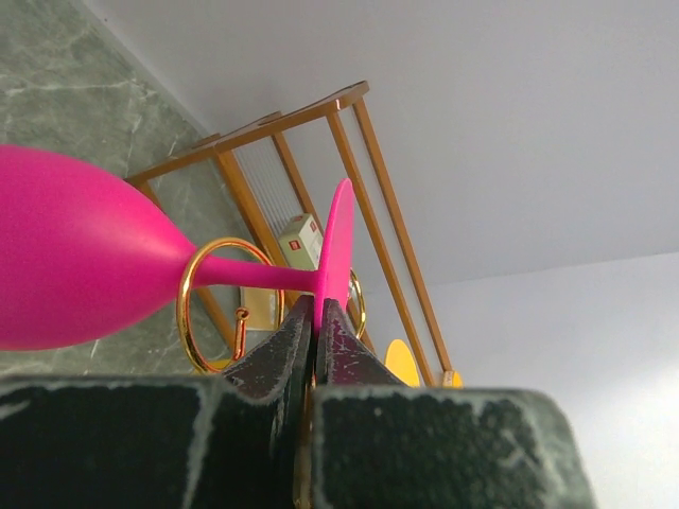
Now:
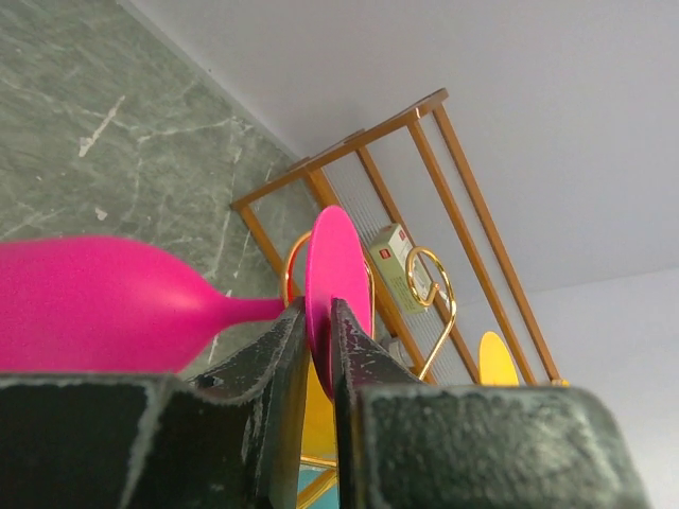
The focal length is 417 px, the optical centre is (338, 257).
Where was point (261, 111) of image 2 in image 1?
[167, 77]
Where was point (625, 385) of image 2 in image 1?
[504, 372]
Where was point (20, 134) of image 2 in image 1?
out of view
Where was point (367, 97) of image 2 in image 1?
[286, 77]
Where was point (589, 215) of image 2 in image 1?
[486, 217]
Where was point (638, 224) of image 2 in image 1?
[525, 228]
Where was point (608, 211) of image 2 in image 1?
[502, 215]
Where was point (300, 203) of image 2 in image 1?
[207, 182]
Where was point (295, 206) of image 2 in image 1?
[201, 185]
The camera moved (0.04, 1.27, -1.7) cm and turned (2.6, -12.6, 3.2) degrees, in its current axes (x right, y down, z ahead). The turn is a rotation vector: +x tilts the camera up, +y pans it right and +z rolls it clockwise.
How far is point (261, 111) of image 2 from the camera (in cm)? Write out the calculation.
Same point in image 1: (167, 77)
Lens distortion: small
Corrected for the turn = (167, 77) rotated by (-2.6, 12.6, -3.2) degrees = (260, 116)
Parallax in y = 116 - 111 = 5 px, too small to triangulate
Estimated depth ~ 66.8 cm
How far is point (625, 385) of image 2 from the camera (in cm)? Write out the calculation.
Same point in image 1: (504, 372)
Lens distortion: small
Corrected for the turn = (504, 372) rotated by (-2.6, 12.6, -3.2) degrees = (634, 395)
Parallax in y = 395 - 385 = 10 px
Pixels from centre = 395 - 257 = 138 px
Depth = (focal length * move down - pixels from centre * move ahead) / parallax = (417 * 1.27 - 138 * (-1.7)) / 10 = (529.59 - (-234.6)) / 10 = 764.19 / 10 = 76.4 cm
